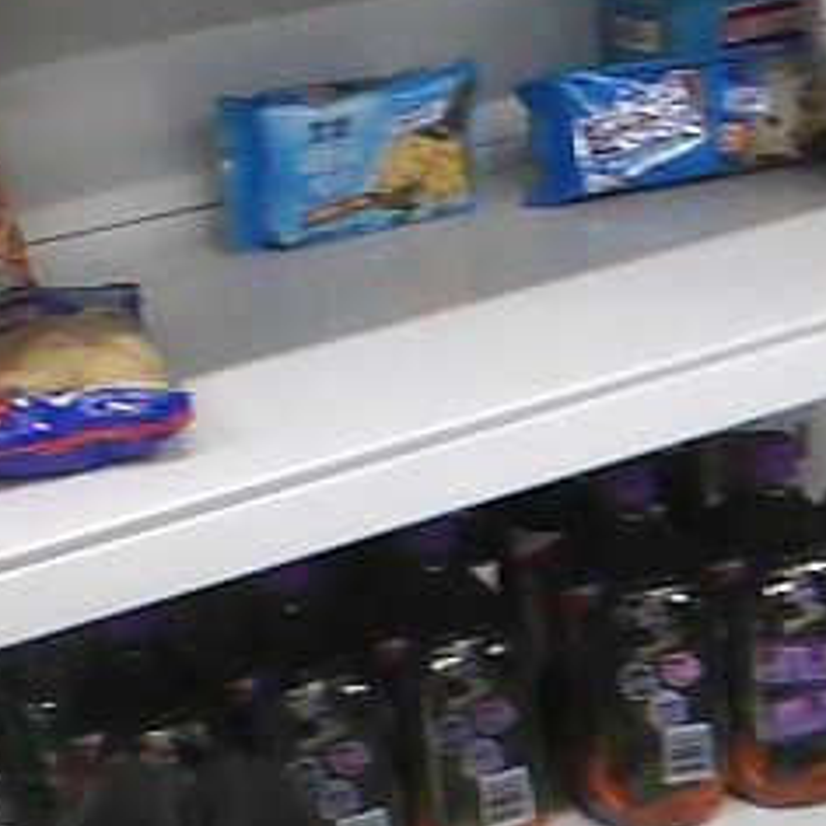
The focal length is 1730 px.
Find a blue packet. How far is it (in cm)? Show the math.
Position in the image: (355, 159)
Endpoints: (226, 177), (468, 140)
Span in pixels = sqrt((468 - 226)^2 + (177 - 140)^2) = 245 px
True span ≈ 14.4 cm
Distance = focal length * true span / span in pixels = 1730 * 14.4 / 245 = 101.7 cm
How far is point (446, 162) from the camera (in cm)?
100.8
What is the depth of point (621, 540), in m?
0.930
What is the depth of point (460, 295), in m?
0.886
